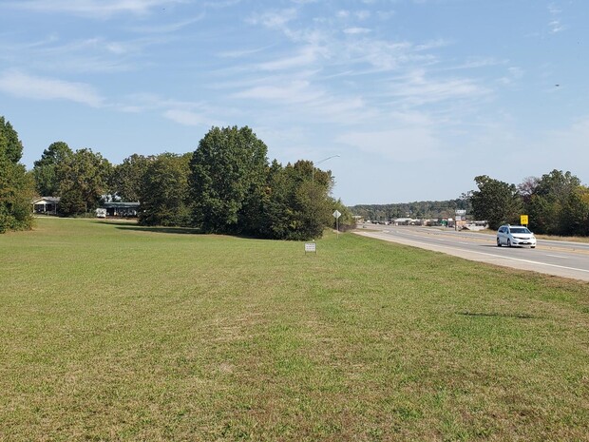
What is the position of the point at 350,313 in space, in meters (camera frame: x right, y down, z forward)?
(1.05, 1.73, 10.98)

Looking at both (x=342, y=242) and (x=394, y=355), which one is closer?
(x=394, y=355)

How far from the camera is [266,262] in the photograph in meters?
26.0

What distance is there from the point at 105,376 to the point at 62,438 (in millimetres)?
1907

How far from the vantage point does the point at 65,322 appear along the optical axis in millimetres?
10430

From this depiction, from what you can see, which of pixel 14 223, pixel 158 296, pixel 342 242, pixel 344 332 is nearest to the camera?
pixel 344 332

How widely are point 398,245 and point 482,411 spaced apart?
37863 millimetres

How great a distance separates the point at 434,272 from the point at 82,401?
1612 cm

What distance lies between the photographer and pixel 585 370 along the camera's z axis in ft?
21.1

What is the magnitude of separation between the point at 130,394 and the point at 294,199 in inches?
2344

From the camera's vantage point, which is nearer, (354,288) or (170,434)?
(170,434)

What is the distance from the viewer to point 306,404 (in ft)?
17.8

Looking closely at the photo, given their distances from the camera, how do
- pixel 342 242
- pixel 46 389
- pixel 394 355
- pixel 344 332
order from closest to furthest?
pixel 46 389 < pixel 394 355 < pixel 344 332 < pixel 342 242

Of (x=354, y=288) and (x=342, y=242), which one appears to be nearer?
(x=354, y=288)

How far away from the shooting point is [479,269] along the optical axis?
21.1m

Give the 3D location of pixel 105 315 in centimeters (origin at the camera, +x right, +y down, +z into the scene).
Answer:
(-354, 177, 1131)

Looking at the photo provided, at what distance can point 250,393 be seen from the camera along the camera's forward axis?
19.1ft

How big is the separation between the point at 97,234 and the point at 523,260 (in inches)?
2033

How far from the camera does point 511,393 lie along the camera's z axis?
18.3 feet

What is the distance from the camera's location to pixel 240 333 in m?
9.22

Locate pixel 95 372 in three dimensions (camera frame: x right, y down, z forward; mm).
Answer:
(-2253, 1718, 6828)

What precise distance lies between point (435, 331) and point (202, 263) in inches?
682

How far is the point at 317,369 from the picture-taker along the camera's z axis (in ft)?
22.0
